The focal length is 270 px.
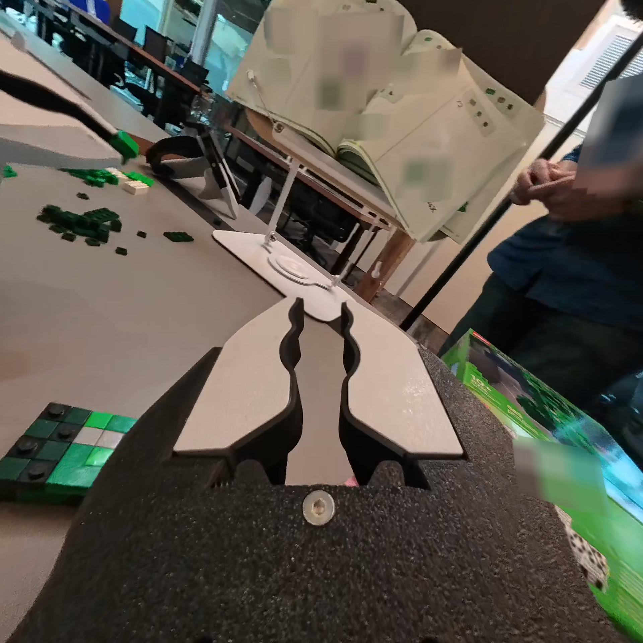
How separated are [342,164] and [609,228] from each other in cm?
59.1

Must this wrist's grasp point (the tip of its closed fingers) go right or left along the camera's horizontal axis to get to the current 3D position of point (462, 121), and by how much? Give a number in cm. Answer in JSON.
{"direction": "right", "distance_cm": 16.7}

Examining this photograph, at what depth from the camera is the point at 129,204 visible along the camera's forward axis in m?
0.342

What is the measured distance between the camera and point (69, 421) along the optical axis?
0.383 ft

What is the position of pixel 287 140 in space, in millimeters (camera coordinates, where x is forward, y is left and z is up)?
(346, 44, 232)

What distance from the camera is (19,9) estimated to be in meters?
3.228

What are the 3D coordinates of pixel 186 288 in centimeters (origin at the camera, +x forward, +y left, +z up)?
(26.5, 13.2, 3.3)

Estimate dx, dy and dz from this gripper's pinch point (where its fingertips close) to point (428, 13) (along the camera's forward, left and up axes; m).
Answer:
(0.179, -0.128, 0.359)

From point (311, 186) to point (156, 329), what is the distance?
1658 mm

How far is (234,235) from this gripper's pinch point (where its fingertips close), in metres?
0.350

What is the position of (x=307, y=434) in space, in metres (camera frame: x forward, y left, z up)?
(0.199, 0.010, -0.084)

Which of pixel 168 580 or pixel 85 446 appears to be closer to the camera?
pixel 168 580

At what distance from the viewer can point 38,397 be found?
0.435ft

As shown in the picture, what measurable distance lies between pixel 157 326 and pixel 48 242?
0.115 metres

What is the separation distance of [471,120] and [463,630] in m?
0.432

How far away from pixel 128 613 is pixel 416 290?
388.6 cm

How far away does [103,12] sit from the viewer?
255.8 centimetres

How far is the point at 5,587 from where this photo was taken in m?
0.087

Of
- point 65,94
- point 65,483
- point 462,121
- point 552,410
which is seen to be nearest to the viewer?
point 65,483

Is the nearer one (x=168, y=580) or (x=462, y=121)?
(x=168, y=580)

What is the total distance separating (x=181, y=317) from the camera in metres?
0.228

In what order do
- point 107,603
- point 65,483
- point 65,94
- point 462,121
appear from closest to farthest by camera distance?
point 107,603, point 65,483, point 65,94, point 462,121

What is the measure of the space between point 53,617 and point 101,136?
7.47 inches

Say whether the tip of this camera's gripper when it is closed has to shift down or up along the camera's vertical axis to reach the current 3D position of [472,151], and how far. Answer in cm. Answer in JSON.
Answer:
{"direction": "up", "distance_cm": 19.5}

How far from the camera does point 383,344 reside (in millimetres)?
96

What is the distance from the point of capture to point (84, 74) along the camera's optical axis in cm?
73.6
